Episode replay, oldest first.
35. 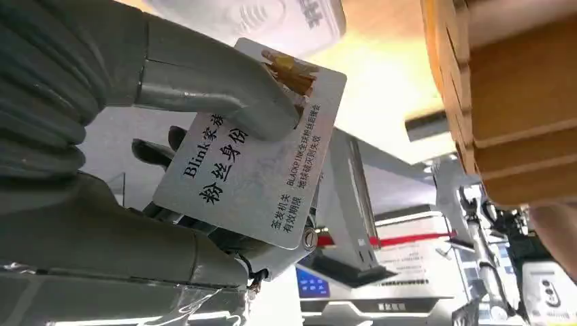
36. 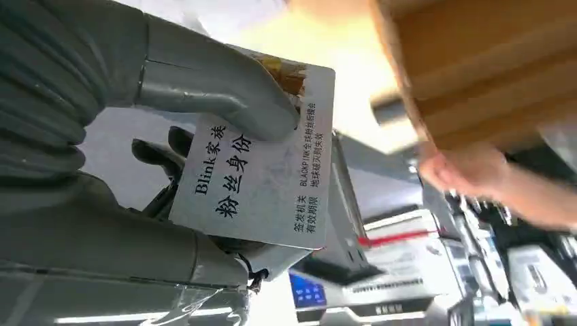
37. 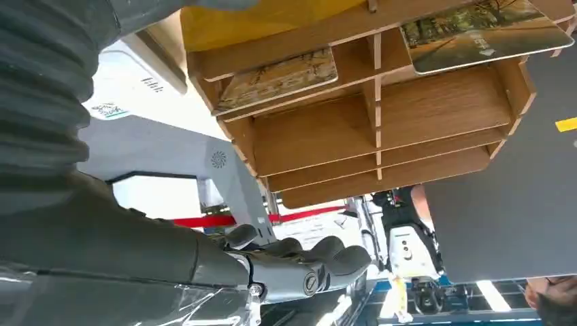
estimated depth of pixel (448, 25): 14 centimetres
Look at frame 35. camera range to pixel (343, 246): 132 centimetres
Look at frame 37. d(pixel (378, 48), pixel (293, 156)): 11 centimetres
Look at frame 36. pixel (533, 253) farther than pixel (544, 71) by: 146 centimetres
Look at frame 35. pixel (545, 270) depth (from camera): 159 centimetres
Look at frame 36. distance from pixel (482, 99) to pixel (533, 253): 198 centimetres
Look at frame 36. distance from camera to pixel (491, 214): 181 centimetres
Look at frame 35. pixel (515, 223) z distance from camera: 175 centimetres
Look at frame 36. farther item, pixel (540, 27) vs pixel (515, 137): Pixel (515, 137)
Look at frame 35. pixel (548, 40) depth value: 15 centimetres
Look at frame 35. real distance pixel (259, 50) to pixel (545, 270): 210 centimetres
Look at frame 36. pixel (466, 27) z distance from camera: 15 centimetres
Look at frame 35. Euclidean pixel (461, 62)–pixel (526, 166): 9 centimetres
